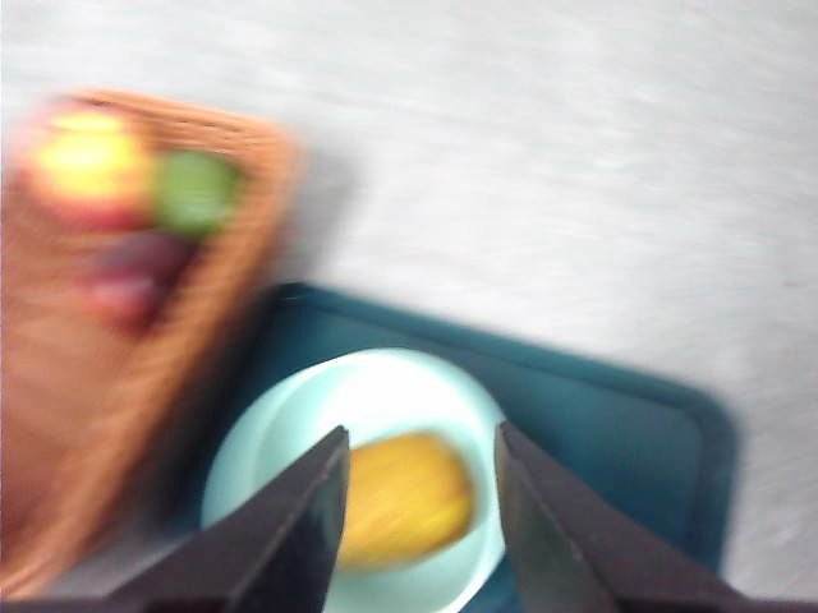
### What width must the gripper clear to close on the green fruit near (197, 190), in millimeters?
around 43 millimeters

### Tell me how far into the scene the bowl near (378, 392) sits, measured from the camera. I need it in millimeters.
around 276 millimeters

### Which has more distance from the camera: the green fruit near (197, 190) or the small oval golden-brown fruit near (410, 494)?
the green fruit

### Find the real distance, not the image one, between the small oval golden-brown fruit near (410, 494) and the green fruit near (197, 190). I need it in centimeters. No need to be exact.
around 20 centimeters

